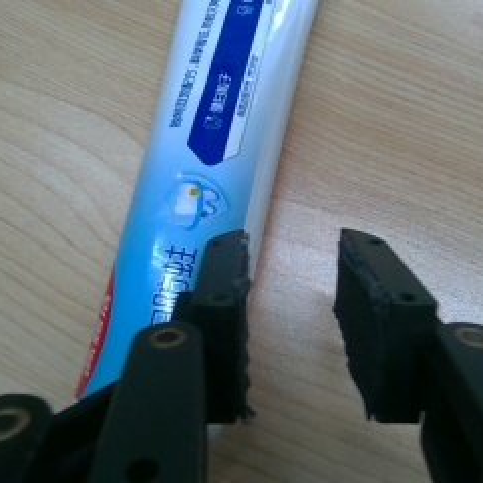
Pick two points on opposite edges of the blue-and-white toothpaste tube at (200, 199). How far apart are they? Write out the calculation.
Actual span ~ 3.8 cm
Opposite edges: (138, 183), (264, 217)
Span in the image = sqrt((264 - 138)**2 + (217 - 183)**2) = 131 px
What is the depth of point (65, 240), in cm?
15.0
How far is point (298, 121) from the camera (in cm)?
15.6
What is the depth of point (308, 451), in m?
0.125
